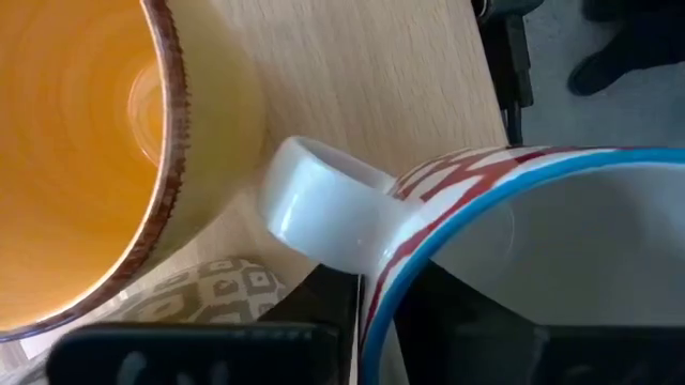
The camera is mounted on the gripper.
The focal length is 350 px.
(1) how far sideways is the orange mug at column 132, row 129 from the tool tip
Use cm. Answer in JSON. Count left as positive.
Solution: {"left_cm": 10}
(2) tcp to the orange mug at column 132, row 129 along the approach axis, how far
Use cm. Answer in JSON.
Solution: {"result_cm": 5}
